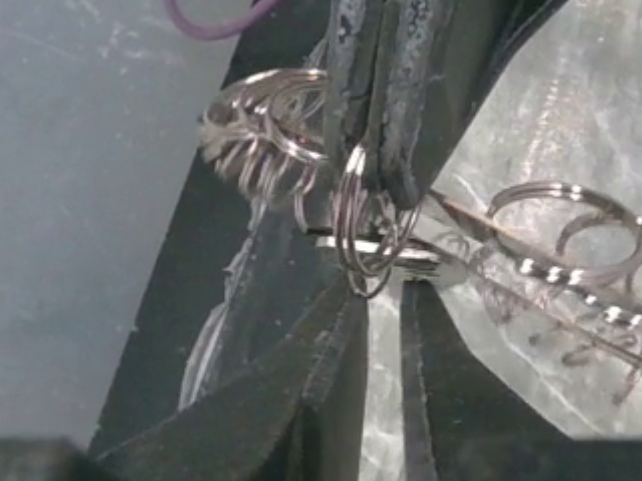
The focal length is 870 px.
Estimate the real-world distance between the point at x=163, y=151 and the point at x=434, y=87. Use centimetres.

Looks like 42.2 cm.

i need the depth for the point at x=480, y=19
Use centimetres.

About 10.6 cm from the camera.

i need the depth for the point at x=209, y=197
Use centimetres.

About 49.0 cm from the camera.

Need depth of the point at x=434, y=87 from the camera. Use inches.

The point at x=434, y=87 sits about 4.1 in away.

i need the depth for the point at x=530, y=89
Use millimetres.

Somewhere near 427 mm.

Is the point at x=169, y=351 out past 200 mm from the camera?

yes

